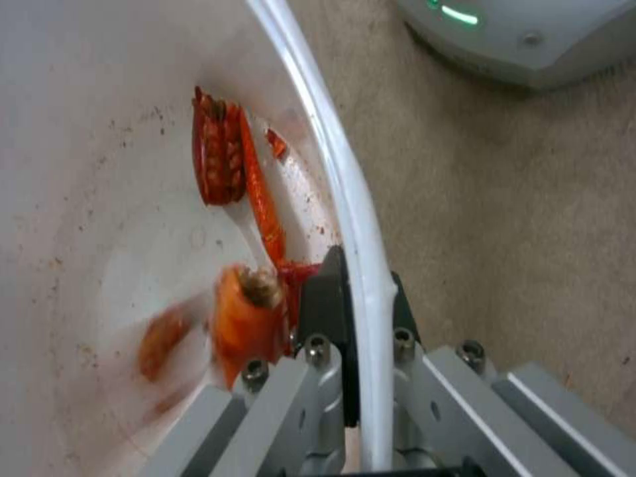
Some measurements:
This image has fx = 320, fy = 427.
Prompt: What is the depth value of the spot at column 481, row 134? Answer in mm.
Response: I'd estimate 631mm.

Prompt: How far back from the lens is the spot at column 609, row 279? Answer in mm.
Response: Approximately 558mm.

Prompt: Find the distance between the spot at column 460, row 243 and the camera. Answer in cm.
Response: About 64.9cm.

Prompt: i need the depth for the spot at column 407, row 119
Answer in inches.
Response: It's about 26.9in away.

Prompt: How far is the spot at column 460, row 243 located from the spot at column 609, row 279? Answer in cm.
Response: About 24.1cm.

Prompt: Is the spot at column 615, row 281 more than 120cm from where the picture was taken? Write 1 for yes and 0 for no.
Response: 0

